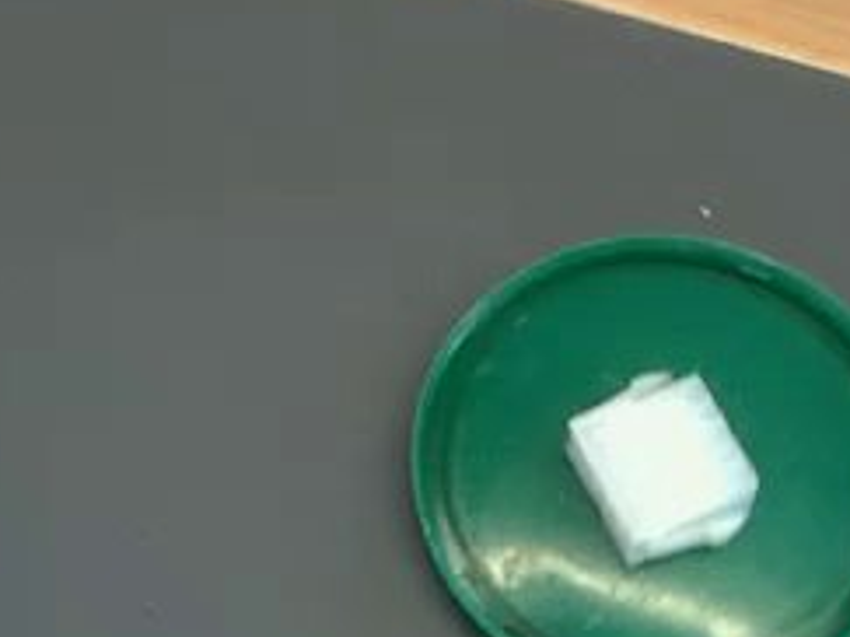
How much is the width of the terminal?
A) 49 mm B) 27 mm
B
